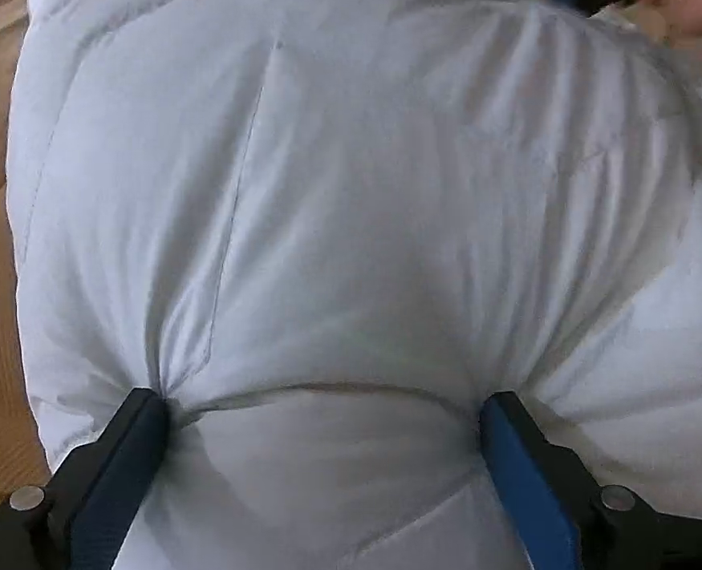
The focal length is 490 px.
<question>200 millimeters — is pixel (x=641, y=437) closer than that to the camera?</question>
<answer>Yes</answer>
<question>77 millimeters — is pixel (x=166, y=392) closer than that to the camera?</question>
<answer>No</answer>
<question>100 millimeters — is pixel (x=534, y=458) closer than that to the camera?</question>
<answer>Yes</answer>
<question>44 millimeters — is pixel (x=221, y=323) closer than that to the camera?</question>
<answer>No</answer>
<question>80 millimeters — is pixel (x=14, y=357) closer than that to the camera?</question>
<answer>No</answer>
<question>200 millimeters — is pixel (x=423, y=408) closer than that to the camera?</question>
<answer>Yes</answer>
